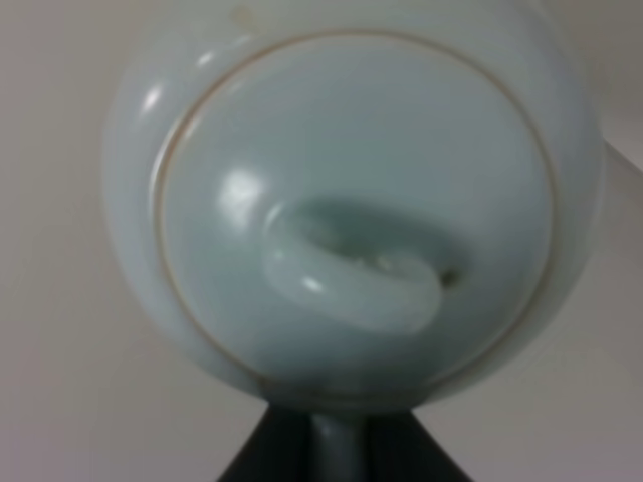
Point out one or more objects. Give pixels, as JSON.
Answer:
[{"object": "knobbed lid", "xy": [351, 270]}]

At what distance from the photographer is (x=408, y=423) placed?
97mm

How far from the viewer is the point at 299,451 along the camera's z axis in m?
0.093

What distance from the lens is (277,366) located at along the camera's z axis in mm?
112

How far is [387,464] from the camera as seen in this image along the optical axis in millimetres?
91

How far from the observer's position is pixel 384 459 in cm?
9.2

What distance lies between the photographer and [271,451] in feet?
0.292

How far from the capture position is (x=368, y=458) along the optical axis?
9.4 cm
